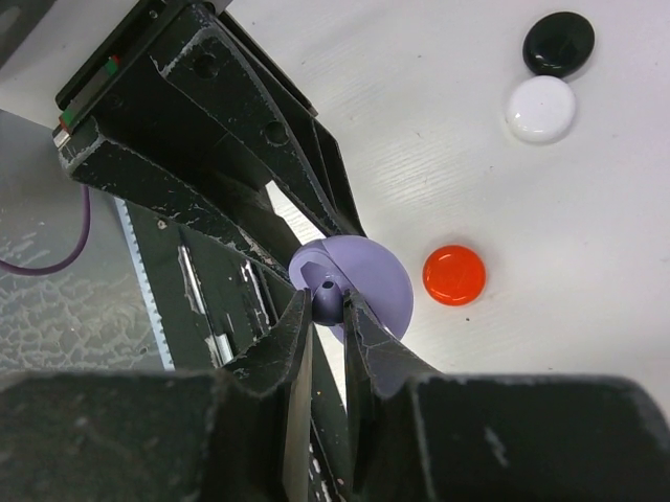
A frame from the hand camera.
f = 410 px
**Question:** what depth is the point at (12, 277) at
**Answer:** 47.6 cm.

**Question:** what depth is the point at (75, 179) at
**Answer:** 13.1 cm.

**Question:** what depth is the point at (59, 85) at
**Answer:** 13.0 cm.

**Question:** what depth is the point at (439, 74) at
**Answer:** 34.7 cm.

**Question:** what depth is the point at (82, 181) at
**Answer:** 13.2 cm.

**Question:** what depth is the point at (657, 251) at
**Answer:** 29.7 cm.

